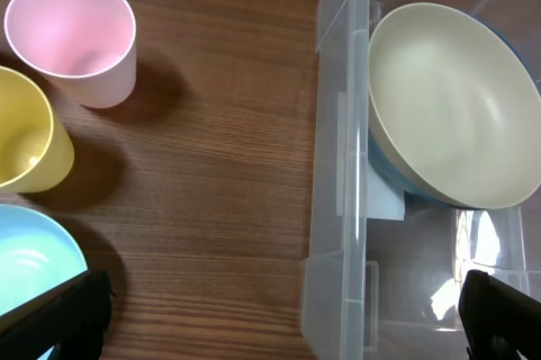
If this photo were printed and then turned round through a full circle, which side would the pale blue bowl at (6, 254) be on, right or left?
left
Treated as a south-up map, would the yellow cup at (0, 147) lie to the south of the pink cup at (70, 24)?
no
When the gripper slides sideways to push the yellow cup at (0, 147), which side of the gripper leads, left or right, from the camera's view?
left
